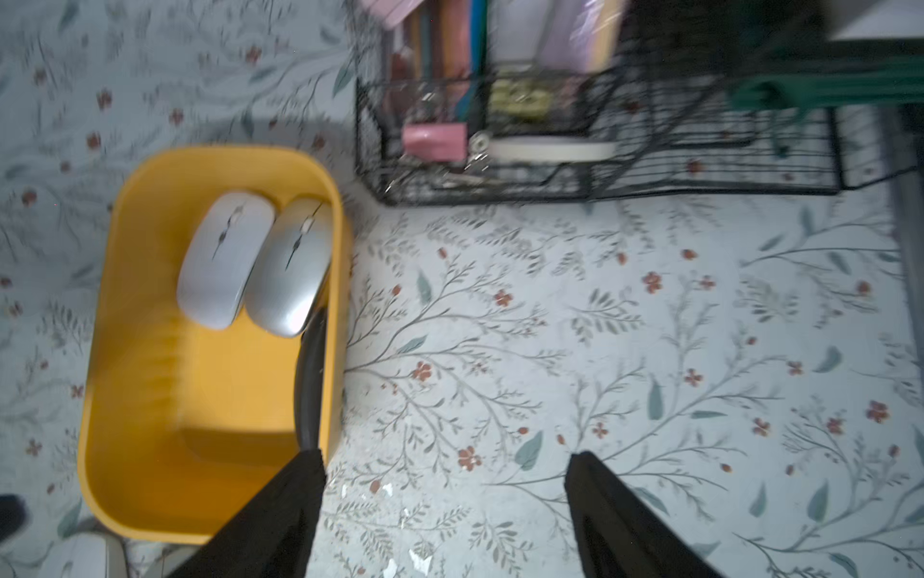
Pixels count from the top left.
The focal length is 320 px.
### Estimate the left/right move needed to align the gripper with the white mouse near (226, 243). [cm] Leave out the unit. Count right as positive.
-18.2

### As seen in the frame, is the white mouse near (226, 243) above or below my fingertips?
above

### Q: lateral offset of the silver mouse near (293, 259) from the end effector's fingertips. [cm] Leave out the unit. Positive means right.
-12.6

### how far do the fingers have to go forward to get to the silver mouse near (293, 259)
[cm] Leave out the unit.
17.8

